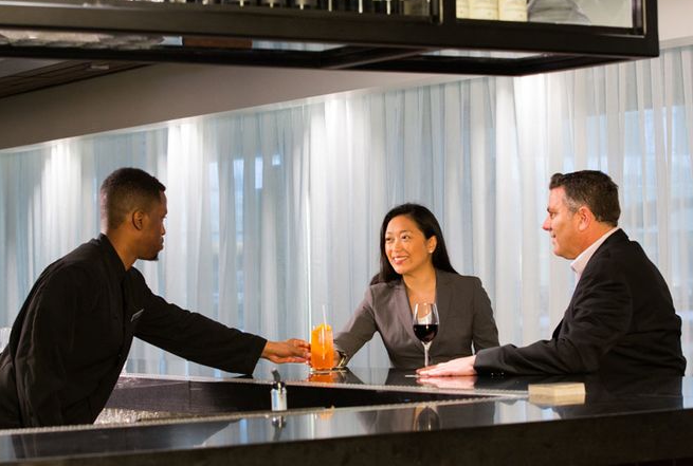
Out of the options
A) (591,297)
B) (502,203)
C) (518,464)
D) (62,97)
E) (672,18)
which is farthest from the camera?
(62,97)

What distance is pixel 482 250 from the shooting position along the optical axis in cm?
1127

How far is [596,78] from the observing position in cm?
1029

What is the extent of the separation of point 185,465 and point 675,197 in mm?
6937

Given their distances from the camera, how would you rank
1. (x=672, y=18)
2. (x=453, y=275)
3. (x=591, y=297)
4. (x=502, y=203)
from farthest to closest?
(x=502, y=203) → (x=672, y=18) → (x=453, y=275) → (x=591, y=297)

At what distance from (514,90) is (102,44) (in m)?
6.90

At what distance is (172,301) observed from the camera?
14500mm

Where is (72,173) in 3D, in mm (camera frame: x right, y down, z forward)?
(-2241, -484, 15969)

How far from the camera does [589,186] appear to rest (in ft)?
20.2

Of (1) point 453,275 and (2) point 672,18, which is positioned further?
(2) point 672,18

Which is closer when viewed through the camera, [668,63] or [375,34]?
[375,34]

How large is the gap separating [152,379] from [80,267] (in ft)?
4.93

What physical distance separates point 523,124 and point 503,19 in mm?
6540

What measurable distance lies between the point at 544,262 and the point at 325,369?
447 centimetres

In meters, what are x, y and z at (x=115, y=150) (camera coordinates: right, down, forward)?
(-1.81, -0.65, 15.35)

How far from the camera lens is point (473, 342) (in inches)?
293

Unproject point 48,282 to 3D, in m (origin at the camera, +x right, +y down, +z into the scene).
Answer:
(-0.79, 0.13, 5.20)

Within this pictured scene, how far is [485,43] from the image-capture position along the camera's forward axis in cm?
431

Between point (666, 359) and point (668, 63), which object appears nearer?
point (666, 359)

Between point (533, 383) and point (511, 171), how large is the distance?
5.97m

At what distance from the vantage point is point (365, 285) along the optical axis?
40.6 ft

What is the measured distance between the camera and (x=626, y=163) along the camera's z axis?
10.1 m

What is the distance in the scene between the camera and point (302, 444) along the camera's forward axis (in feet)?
10.8
